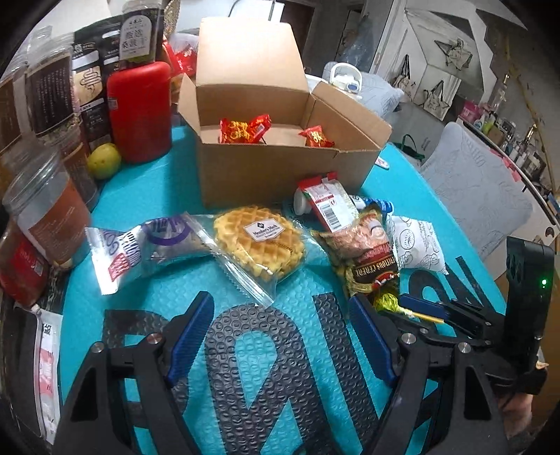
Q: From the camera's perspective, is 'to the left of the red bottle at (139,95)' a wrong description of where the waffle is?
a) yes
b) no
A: a)
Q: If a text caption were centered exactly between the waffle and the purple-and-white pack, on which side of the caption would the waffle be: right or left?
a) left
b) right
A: b)
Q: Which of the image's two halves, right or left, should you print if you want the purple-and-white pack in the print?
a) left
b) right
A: a)
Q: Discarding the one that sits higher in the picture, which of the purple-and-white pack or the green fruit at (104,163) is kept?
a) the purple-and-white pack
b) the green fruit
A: a)
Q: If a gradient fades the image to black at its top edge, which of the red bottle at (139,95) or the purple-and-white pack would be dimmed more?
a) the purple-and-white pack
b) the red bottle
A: b)
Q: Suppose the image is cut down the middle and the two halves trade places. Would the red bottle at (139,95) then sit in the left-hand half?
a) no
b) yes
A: a)
